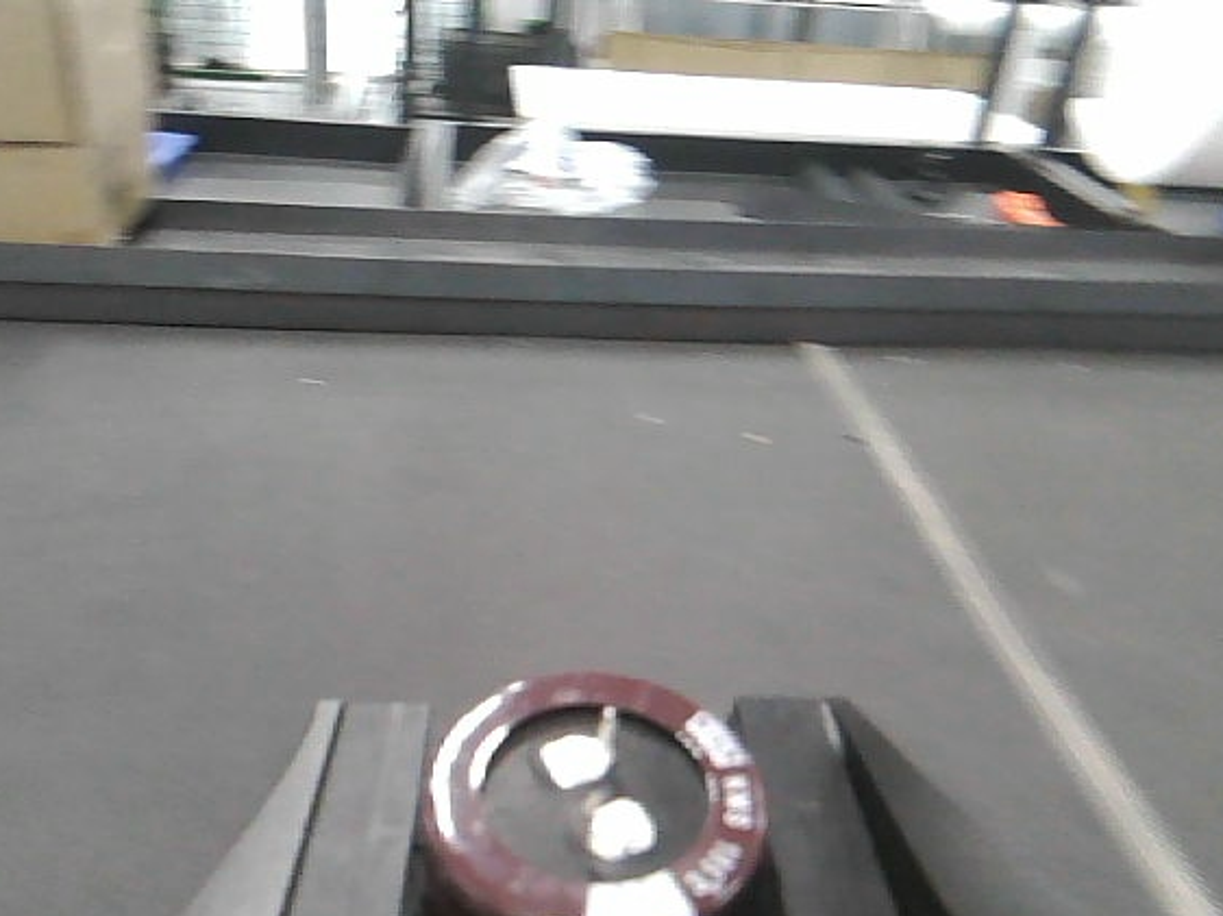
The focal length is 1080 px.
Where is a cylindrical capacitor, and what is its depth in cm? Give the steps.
Position in the image: (593, 814)
Endpoints: (431, 858), (760, 858)
Apparent span = 760 - 431 = 329 px
Actual span ~ 2.8 cm
Depth = focal length * actual span / apparent span = 1080 * 2.8 / 329 = 9.2 cm
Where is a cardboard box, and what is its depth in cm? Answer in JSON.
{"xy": [31, 88], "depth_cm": 97.0}
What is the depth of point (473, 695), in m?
0.634
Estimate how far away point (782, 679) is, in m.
0.663
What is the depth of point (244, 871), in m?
0.091
